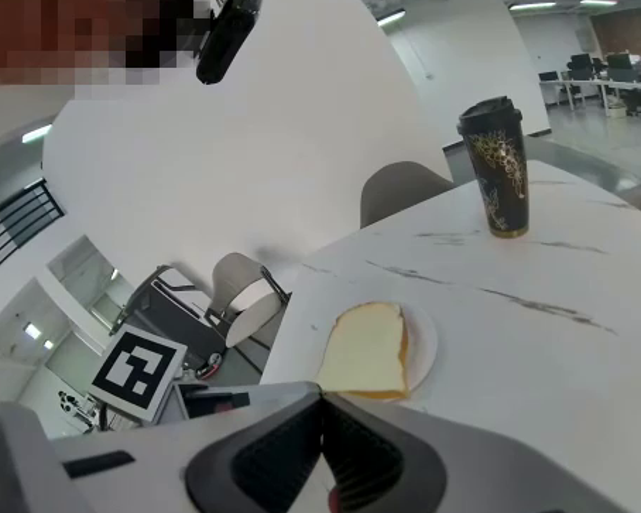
Does the photo show a dark patterned lidded cup?
=> yes
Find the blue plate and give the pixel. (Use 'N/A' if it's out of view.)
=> N/A
